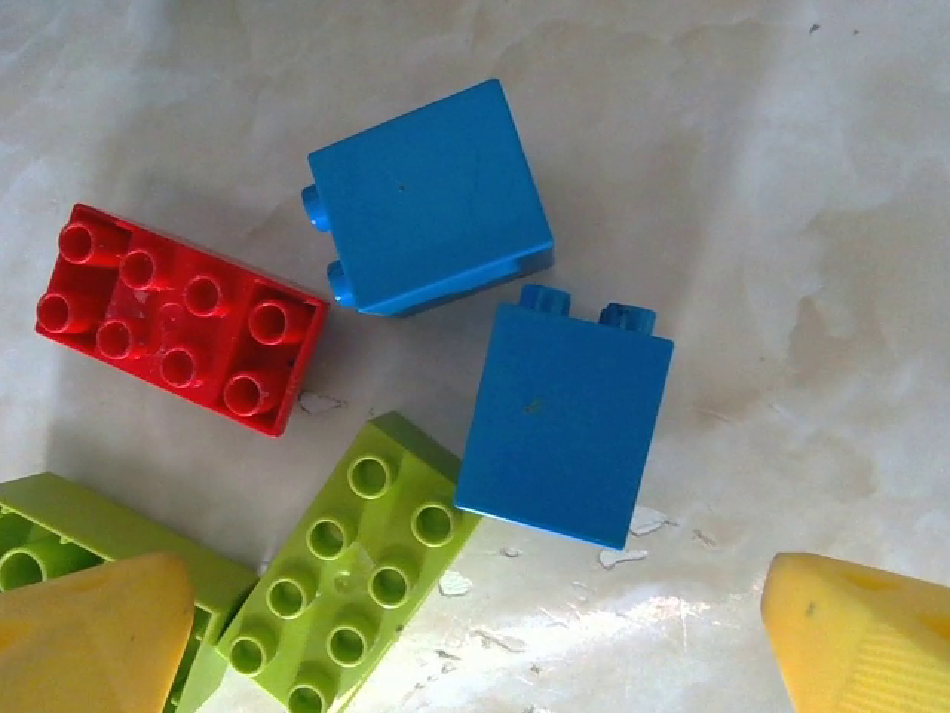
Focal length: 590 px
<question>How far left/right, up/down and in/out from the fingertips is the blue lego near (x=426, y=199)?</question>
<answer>9 mm left, then 53 mm up, then 40 mm forward</answer>
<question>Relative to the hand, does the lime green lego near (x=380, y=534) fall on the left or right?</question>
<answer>left</answer>
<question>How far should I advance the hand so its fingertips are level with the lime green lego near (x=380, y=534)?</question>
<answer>approximately 26 mm</answer>
